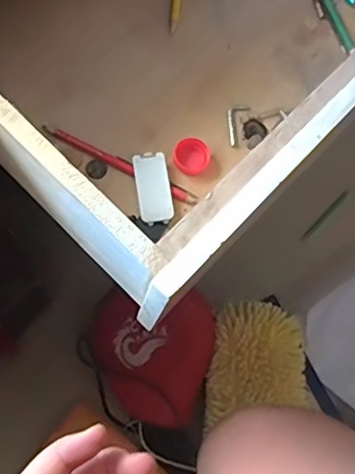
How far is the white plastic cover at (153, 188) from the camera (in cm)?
47.7
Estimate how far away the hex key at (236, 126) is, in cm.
51.4
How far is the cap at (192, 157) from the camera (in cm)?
49.2
